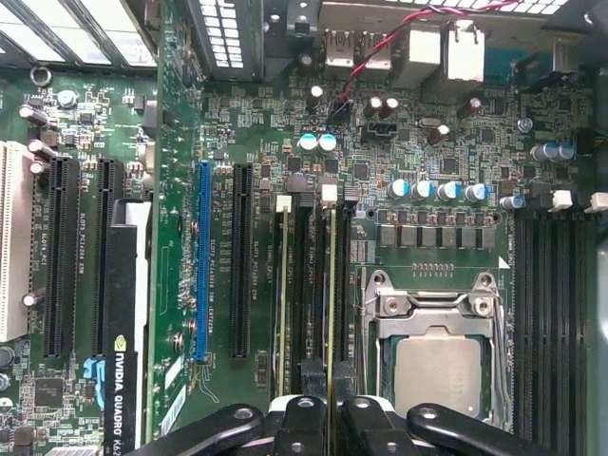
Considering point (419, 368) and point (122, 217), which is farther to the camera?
point (419, 368)

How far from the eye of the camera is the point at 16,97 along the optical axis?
17.5cm

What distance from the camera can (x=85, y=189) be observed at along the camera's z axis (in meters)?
0.176

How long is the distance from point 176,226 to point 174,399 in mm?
62

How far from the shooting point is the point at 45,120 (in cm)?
17.3

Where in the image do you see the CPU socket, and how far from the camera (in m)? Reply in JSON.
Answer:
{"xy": [439, 356], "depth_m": 0.182}

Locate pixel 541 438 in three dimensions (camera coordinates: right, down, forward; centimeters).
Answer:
(12.2, 10.5, 19.0)

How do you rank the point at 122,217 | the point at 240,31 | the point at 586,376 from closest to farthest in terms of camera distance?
the point at 122,217 → the point at 240,31 → the point at 586,376

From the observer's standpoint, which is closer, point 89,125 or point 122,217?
point 122,217

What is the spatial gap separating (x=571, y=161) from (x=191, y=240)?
19.9cm

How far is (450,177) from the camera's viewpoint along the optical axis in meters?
0.193

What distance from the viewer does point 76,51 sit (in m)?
0.164

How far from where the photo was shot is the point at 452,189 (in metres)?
0.183

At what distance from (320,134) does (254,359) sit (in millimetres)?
115

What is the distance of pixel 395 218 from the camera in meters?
0.189

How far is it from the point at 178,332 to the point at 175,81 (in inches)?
3.39

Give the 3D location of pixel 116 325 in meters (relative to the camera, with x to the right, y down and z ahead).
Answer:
(-0.055, 0.027, 0.110)

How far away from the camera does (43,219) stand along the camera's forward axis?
0.174 meters
